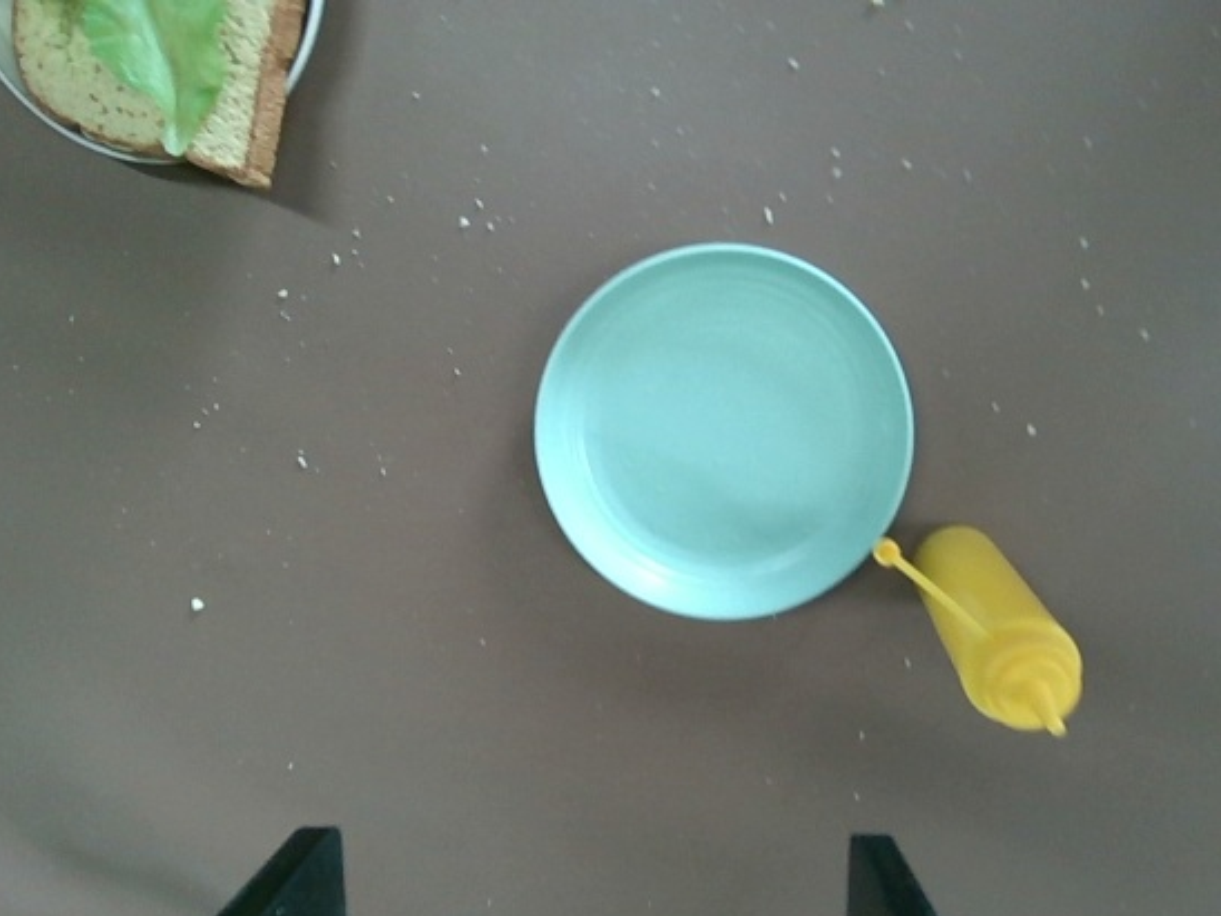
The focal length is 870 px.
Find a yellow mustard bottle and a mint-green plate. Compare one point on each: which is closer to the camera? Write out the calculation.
Yellow mustard bottle: pixel (1001, 627), depth ≈ 35.1 cm
Mint-green plate: pixel (723, 431), depth ≈ 47.1 cm
Depths: 35.1 < 47.1
Answer: yellow mustard bottle
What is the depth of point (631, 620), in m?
0.516
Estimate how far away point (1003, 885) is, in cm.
54.1
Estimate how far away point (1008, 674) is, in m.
0.342
